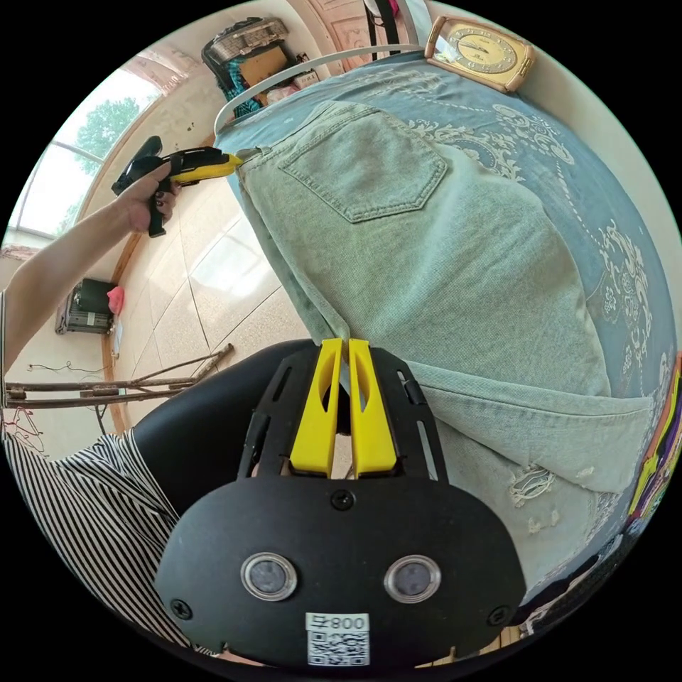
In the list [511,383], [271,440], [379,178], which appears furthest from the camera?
[379,178]

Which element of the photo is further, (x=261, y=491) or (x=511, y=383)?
(x=511, y=383)

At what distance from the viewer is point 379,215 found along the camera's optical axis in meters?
0.211

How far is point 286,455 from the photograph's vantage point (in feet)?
0.199

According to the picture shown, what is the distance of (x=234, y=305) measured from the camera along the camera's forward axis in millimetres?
1027

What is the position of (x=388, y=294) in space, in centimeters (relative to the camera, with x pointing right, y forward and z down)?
(4.7, 20.6, -5.7)

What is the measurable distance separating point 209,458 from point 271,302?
2.934ft

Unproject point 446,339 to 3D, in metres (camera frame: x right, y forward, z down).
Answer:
(0.106, 0.193, -0.008)

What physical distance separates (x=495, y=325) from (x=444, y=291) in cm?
6.9

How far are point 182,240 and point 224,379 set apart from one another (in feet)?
6.137

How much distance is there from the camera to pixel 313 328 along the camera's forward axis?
206 millimetres

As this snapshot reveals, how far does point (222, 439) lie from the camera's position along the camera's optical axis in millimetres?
195

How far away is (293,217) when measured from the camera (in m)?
0.224

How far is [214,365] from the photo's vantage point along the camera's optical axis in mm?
1022

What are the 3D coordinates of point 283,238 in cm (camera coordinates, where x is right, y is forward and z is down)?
(-7.6, 22.1, -13.5)

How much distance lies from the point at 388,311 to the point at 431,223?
4.90 inches

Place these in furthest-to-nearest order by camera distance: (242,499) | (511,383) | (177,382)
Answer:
(177,382), (511,383), (242,499)

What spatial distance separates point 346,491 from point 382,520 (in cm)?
1.3

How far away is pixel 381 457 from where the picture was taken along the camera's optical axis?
0.061 meters

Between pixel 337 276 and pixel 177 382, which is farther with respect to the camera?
pixel 177 382

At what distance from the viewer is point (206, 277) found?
3.625 feet

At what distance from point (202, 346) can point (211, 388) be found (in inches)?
44.64

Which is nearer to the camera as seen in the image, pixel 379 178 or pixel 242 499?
pixel 242 499
